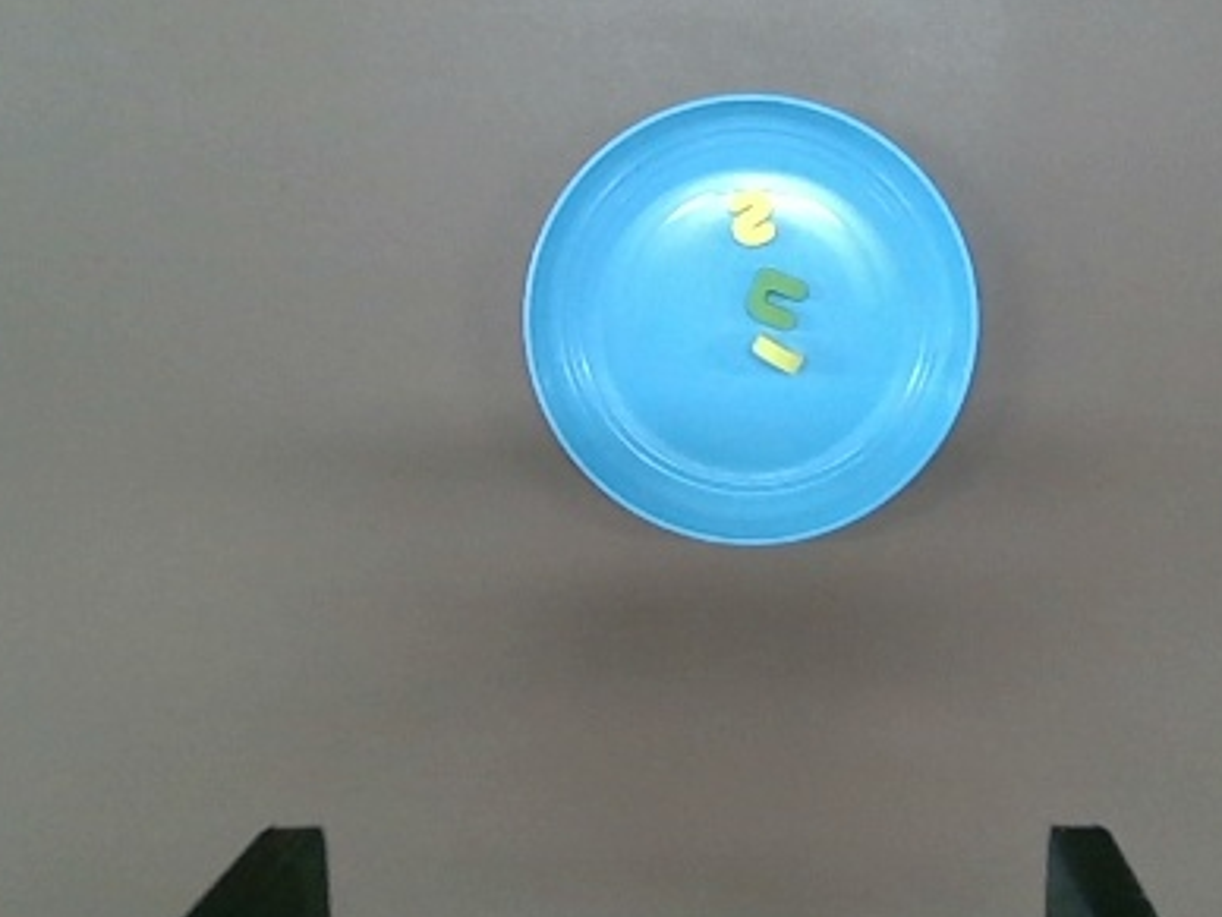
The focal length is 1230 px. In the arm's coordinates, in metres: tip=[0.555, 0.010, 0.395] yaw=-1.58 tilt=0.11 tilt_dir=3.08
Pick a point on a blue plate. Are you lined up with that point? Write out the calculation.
Blue plate: at (748, 316)
Where the gripper would land: (750, 360)
Error right in the image ≈ 0.000 m
Error up in the image ≈ 0.019 m
Image right, in the arm's axes = (cos(yaw), sin(yaw)) = (cos(-1.58), sin(-1.58)) = (-0.009, -1.000)
Image up, in the arm's axes = (-sin(yaw), cos(yaw)) = (1.000, -0.009)
Move = error right × image right + error up × image up = 0.000 × (-0.009, -1.000) + 0.019 × (1.000, -0.009) = (0.019, 0.000) m
Target = tip + move = (0.555, 0.010) + (0.019, 0.000) = (0.574, 0.010) m
Length of the move = √(0.019² + 0.000²) = 0.019 m
Lined up (within 0.02 m)? 0.019 < 0.02, so yes
